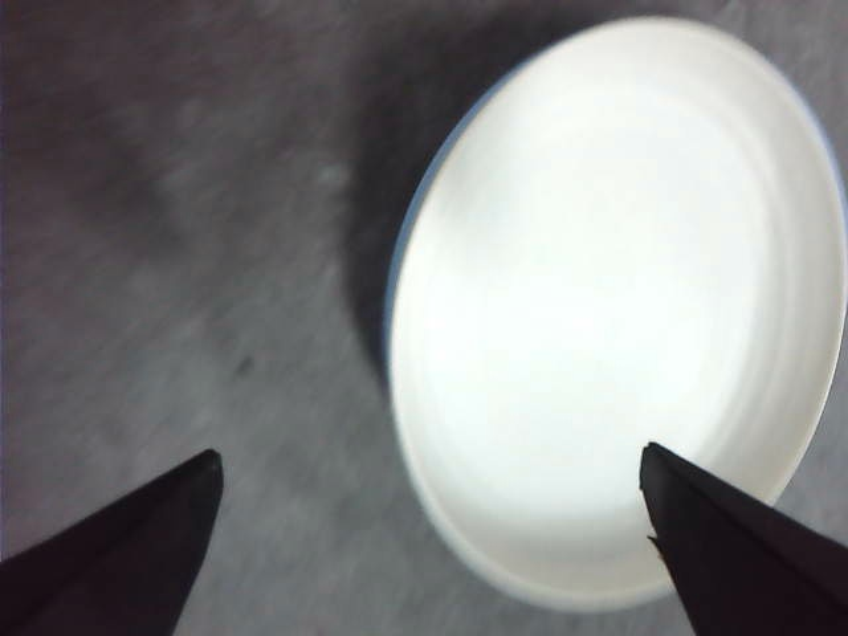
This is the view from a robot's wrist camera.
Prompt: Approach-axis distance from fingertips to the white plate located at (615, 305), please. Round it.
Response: 11 cm in the pointing direction.

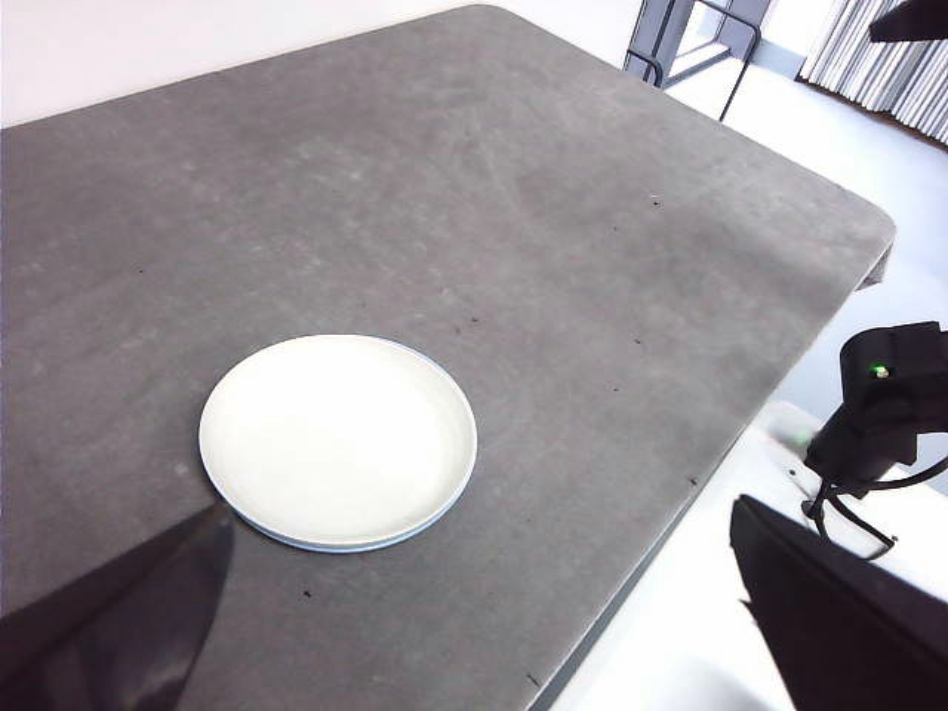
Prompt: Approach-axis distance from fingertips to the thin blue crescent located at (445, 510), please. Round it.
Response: 33 cm in the pointing direction.

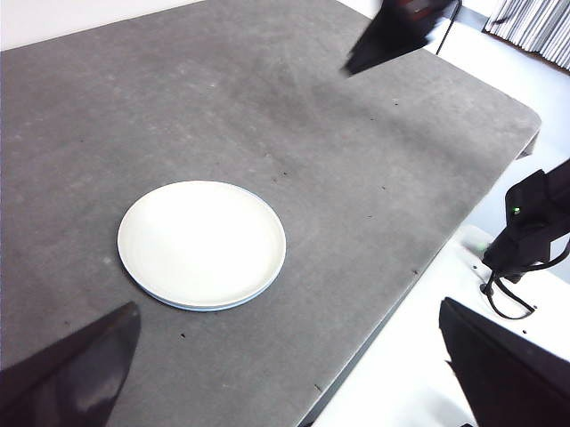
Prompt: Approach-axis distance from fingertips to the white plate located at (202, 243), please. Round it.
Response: 38 cm in the pointing direction.

